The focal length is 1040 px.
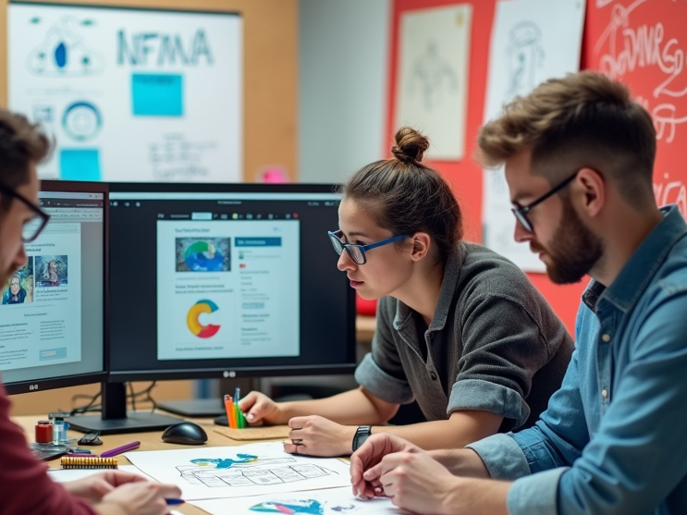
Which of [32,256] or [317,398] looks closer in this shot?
[32,256]

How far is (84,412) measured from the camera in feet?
7.62

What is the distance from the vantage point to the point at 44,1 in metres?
3.46

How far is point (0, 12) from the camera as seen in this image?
133 inches

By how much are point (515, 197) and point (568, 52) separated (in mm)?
1810

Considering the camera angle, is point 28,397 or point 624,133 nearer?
point 624,133

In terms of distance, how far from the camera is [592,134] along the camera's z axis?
148 cm

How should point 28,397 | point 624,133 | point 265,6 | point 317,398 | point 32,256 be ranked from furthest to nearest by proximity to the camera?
point 265,6
point 28,397
point 317,398
point 32,256
point 624,133

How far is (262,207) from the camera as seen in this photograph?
2246 millimetres

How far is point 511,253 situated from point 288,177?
0.89 meters

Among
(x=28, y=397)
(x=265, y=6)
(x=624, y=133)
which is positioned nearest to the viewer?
(x=624, y=133)

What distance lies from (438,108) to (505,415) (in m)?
2.15

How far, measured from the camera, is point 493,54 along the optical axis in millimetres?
3549

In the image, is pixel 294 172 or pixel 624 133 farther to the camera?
pixel 294 172

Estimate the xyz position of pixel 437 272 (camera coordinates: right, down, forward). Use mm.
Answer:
(189, 30, 2096)

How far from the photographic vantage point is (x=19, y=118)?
1.31 meters

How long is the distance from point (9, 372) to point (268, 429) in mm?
545

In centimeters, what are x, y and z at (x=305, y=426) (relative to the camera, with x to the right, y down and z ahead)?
(-7, 31, 191)

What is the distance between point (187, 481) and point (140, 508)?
35 cm

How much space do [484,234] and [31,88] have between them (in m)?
1.60

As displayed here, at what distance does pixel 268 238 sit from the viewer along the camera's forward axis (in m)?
2.26

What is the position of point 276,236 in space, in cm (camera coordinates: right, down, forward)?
(-15, -5, 226)

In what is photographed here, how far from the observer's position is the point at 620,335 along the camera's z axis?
58.8 inches
